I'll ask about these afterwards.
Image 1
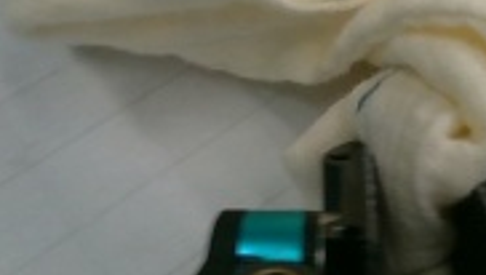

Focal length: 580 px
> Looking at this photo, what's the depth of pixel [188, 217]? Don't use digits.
twelve centimetres
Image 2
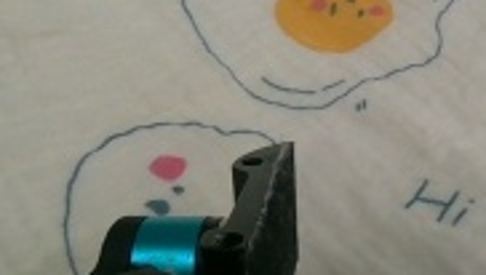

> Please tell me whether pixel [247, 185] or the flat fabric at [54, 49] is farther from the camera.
the flat fabric at [54, 49]
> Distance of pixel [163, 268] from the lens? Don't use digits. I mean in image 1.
eleven centimetres
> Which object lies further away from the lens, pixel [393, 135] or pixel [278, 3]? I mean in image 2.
pixel [278, 3]
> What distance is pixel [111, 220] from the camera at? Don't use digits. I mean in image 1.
twelve centimetres
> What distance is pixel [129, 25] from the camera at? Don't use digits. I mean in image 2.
eighteen centimetres
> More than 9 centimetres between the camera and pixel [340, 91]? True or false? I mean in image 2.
true
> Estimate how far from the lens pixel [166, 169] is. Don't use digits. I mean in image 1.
twelve centimetres
